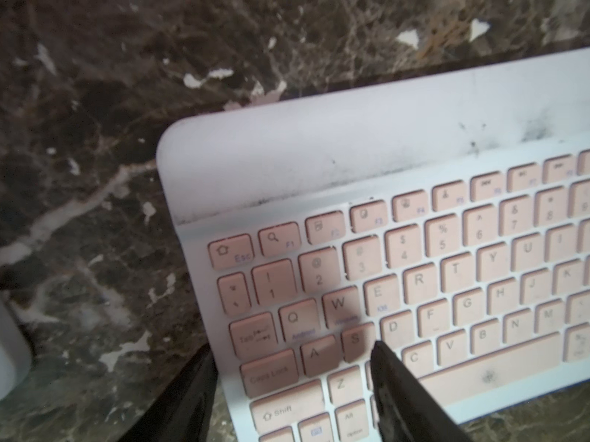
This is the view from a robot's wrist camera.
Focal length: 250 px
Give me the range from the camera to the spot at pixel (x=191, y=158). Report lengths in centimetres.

The camera is separated from the spot at pixel (x=191, y=158) by 7.2 cm.

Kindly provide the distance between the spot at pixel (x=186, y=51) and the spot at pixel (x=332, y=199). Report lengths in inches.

The Euclidean distance from the spot at pixel (x=186, y=51) to the spot at pixel (x=332, y=199) measures 2.4 in.

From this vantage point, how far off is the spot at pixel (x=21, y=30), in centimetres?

From the lens, the spot at pixel (x=21, y=30) is about 6.2 cm away.

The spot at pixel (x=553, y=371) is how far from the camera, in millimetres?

The spot at pixel (x=553, y=371) has a depth from the camera of 118 mm.

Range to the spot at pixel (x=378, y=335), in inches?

Seen from the camera, the spot at pixel (x=378, y=335) lies at a depth of 3.8 in.

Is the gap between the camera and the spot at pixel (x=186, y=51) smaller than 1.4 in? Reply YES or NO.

NO.

